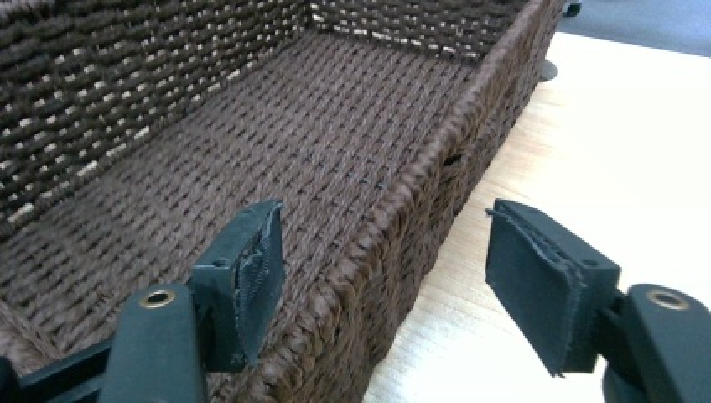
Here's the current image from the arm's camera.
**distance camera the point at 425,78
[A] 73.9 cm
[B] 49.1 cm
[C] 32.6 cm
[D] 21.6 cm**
C

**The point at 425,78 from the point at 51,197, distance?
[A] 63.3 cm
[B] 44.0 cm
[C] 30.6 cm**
C

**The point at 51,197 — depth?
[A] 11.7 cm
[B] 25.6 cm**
B

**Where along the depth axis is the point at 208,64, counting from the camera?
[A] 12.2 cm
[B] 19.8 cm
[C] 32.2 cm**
C

